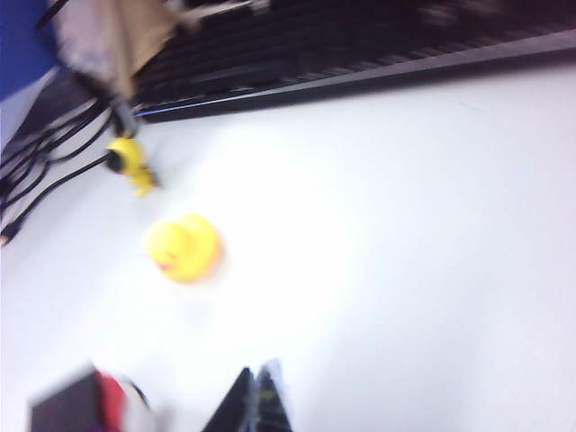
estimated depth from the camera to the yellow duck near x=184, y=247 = 26cm
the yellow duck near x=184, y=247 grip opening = 5cm
